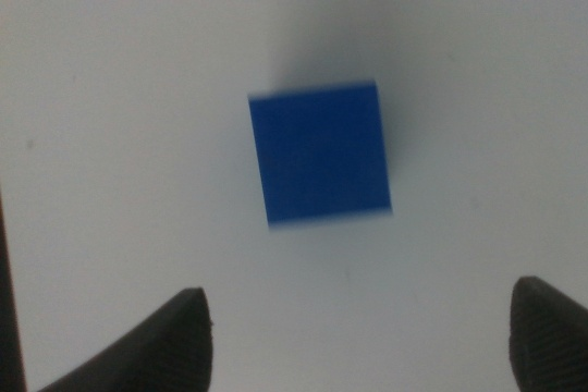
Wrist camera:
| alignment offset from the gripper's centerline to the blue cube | left 2 centimeters; up 3 centimeters |
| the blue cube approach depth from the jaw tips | 8 centimeters |
